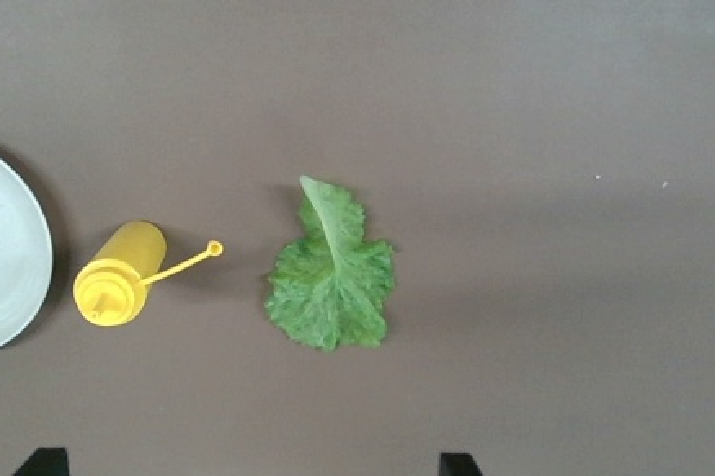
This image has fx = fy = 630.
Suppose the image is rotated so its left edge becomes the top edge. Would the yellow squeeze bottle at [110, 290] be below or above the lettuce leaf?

above

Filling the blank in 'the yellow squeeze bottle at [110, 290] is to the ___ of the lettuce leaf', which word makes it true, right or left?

left

